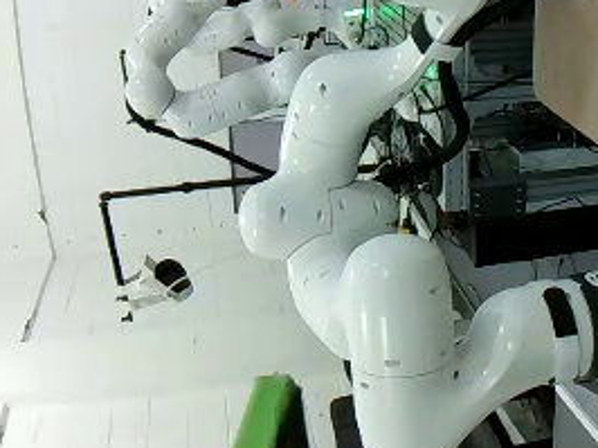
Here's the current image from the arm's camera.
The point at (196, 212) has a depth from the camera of 464 centimeters.
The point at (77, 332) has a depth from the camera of 425 centimeters.
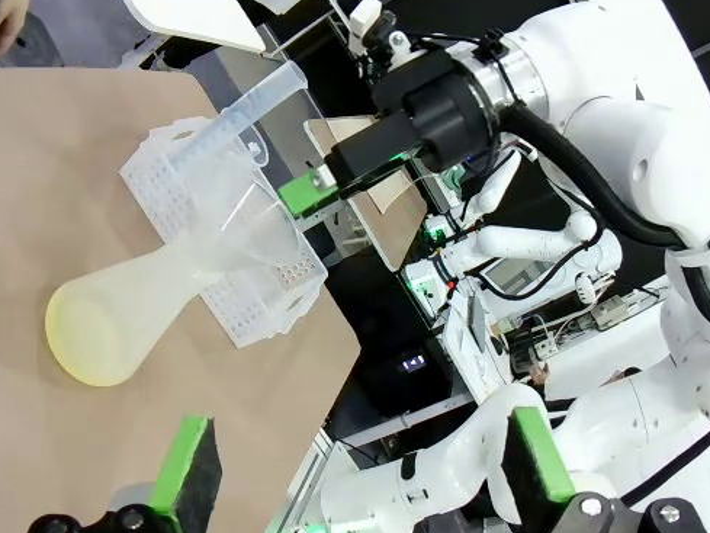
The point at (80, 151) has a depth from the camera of 54 centimeters.
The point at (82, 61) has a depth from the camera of 198 centimeters.
